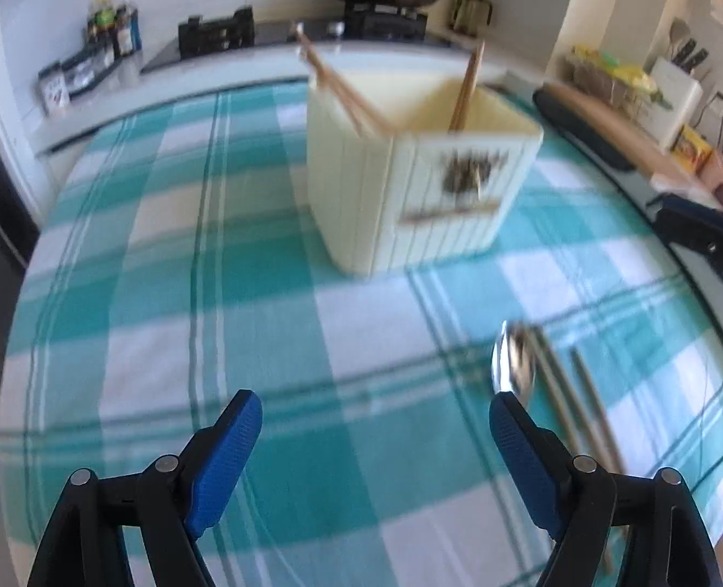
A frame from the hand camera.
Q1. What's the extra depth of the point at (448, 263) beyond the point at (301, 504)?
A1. approximately 4.7 inches

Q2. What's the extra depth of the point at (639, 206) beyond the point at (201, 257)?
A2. approximately 5.1 inches

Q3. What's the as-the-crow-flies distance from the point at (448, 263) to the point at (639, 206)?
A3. approximately 16.2 inches

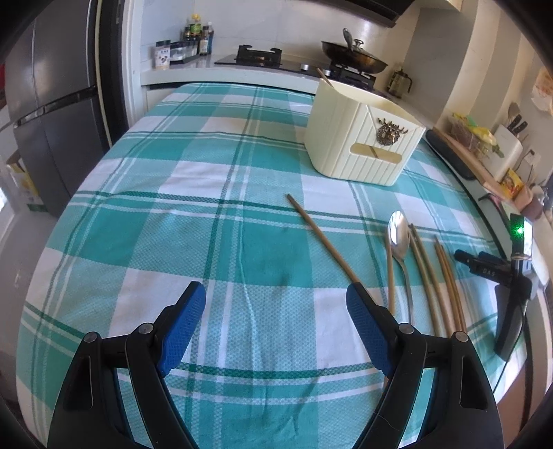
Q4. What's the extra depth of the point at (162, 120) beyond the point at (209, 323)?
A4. approximately 8.0 inches

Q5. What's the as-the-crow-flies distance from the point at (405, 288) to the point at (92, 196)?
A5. approximately 16.0 inches

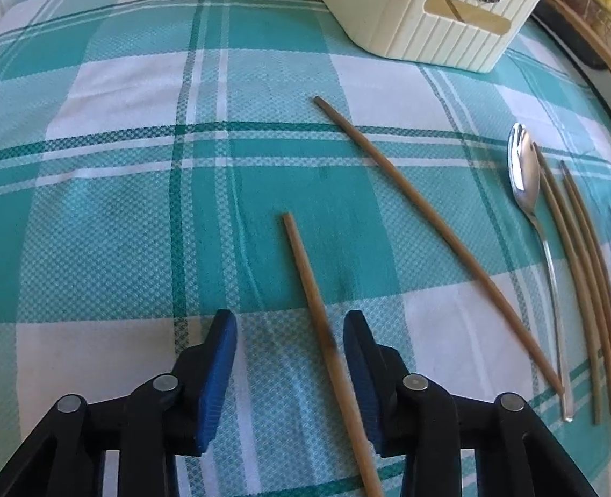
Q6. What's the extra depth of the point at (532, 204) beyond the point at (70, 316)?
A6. approximately 3.1 inches

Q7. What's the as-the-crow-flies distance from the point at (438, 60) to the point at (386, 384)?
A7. approximately 10.2 inches

